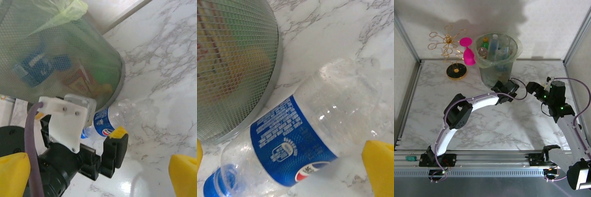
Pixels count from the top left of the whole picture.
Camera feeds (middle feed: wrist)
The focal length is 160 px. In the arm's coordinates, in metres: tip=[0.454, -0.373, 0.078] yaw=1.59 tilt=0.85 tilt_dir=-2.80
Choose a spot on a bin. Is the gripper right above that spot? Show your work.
Bin: pixel (211, 61)
Going straight down, the gripper lands at: (283, 147)
Error right in the picture ≈ -0.034 m
Error up in the picture ≈ 0.048 m
Picture right, in the arm's axes = (cos(yaw), sin(yaw)) = (cos(1.59), sin(1.59)) = (-0.019, 1.000)
Picture up, in the arm's axes = (-sin(yaw), cos(yaw)) = (-1.000, -0.019)
Move = error right * picture right + error up * picture up = -0.034 * (-0.019, 1.000) + 0.048 * (-1.000, -0.019) = (-0.047, -0.035) m
Goal = tip + move = (0.454, -0.373) + (-0.047, -0.035) = (0.407, -0.408) m
Length of the move = sqrt((-0.047)^2 + (-0.035)^2) = 0.059 m
Lined up (within 0.02 m)? 0.059 >= 0.02, so no
